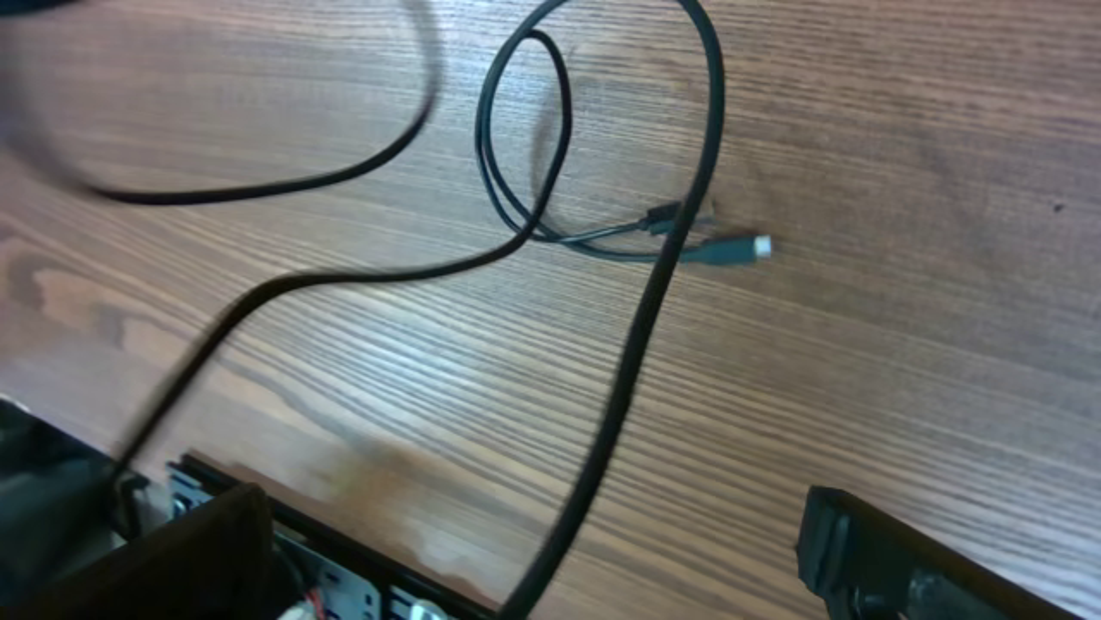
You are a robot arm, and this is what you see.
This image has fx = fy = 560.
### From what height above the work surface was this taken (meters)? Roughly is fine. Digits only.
0.26

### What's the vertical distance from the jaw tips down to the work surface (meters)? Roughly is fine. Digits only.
0.19

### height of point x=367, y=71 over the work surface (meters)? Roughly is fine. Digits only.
0.00

